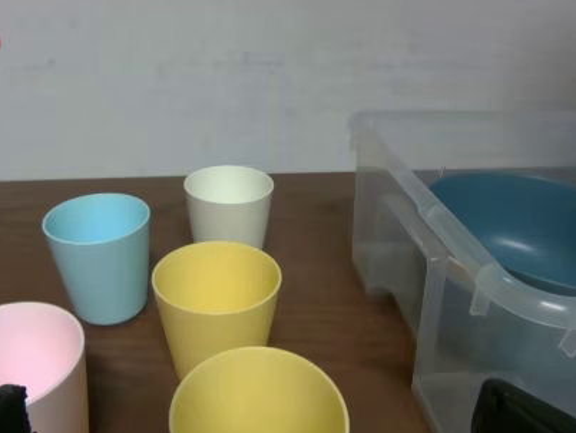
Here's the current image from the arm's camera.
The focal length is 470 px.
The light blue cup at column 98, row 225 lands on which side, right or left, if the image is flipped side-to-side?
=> right
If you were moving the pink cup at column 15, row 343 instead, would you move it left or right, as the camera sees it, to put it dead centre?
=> right
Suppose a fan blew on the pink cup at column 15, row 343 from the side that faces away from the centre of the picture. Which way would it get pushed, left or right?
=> right
